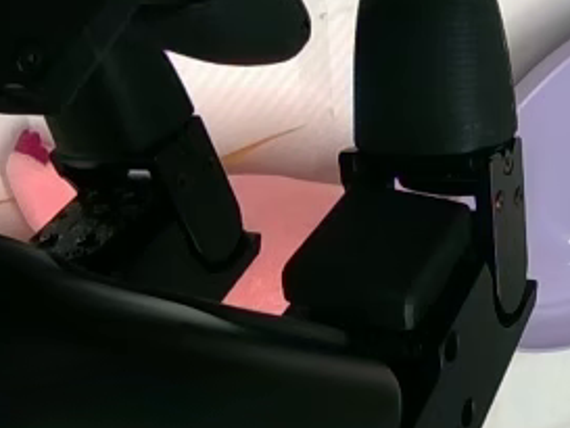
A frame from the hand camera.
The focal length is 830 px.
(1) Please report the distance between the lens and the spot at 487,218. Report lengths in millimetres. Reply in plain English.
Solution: It's roughly 122 mm from the lens.
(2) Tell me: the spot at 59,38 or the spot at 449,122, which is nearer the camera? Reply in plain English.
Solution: The spot at 59,38 is closest.
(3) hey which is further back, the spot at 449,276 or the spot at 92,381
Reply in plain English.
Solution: The spot at 449,276 is further away.
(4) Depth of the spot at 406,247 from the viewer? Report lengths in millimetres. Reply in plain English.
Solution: 111 mm, roughly.
